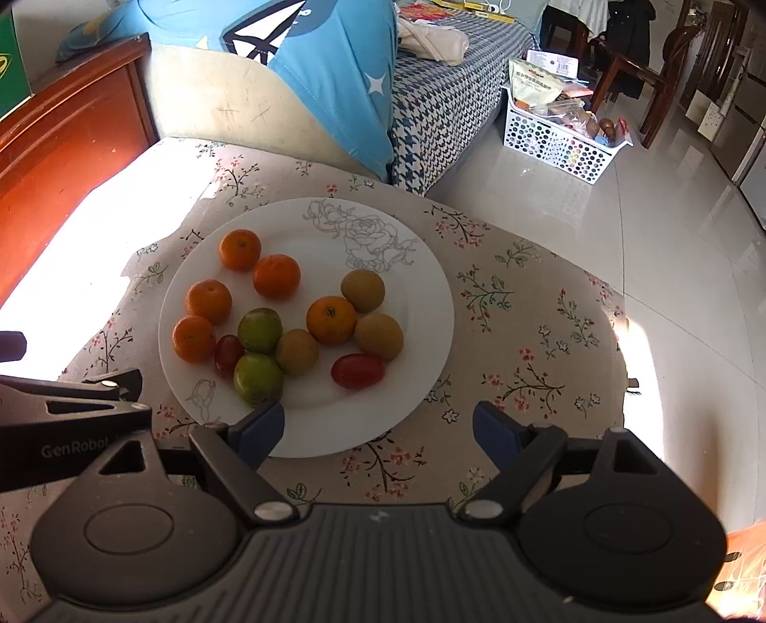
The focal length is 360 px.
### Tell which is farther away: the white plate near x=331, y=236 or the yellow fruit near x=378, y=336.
The white plate is further away.

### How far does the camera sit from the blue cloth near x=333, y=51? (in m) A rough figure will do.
That's 0.23 meters.

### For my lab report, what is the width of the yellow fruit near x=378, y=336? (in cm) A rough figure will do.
3 centimeters, roughly.

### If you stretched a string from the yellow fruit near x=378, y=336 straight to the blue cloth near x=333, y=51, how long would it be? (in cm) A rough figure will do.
Approximately 23 centimeters.

